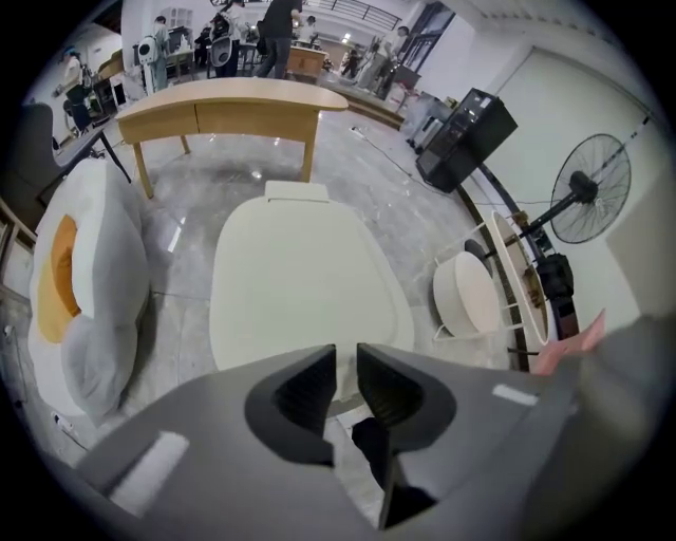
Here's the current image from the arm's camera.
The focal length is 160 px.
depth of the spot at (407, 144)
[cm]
186.8 cm, roughly.
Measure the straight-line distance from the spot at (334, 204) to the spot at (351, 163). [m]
That's roughly 1.072 m.
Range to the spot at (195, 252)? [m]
Somewhere near 0.479 m.
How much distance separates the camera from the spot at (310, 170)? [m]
I'd estimate 0.581 m.
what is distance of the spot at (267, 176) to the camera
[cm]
About 74.0 cm.
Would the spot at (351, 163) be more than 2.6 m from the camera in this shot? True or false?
false
